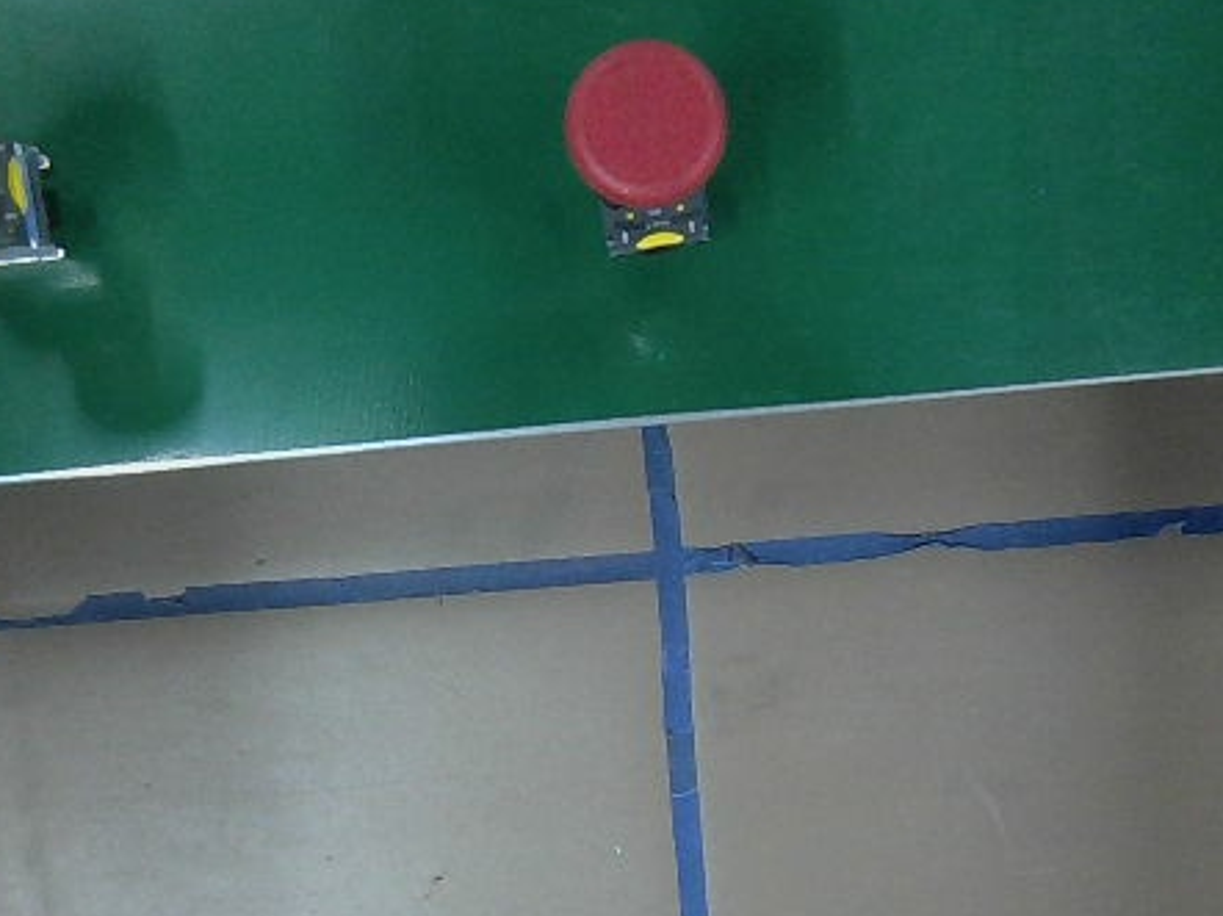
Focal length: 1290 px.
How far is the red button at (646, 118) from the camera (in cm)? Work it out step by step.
True size ≈ 3.9 cm
Edges: (646, 42), (646, 206)
Size in pixels = 206 - 42 = 164 px
Depth = focal length · true size / size in pixels = 1290 · 3.9 / 164 = 30.7 cm
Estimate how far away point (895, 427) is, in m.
0.456
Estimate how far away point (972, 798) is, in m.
0.472
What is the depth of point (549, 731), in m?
0.472
